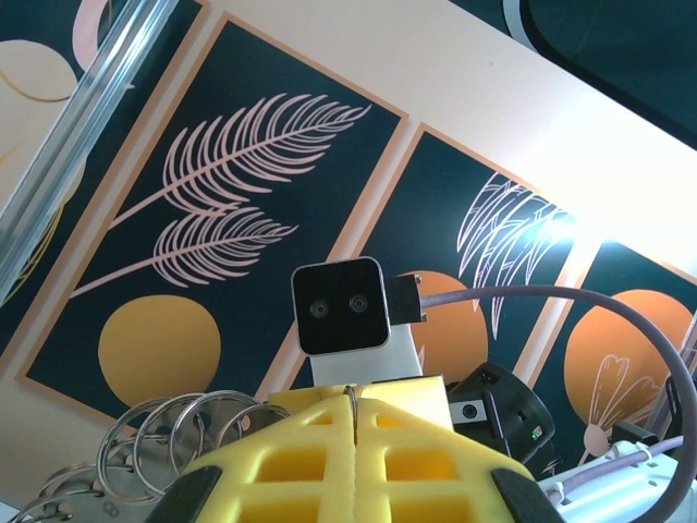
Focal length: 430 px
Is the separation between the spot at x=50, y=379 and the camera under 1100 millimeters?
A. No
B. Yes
B. Yes

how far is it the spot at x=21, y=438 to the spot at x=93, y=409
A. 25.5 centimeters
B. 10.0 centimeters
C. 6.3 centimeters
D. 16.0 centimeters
B. 10.0 centimeters

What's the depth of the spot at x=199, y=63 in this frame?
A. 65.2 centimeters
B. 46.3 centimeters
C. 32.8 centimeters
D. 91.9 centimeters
A. 65.2 centimeters

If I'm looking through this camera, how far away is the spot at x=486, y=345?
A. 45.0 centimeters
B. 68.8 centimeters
B. 68.8 centimeters

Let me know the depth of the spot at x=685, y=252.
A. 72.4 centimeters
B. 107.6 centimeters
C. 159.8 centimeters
A. 72.4 centimeters

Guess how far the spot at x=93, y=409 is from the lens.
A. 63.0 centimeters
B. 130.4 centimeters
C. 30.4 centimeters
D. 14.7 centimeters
A. 63.0 centimeters

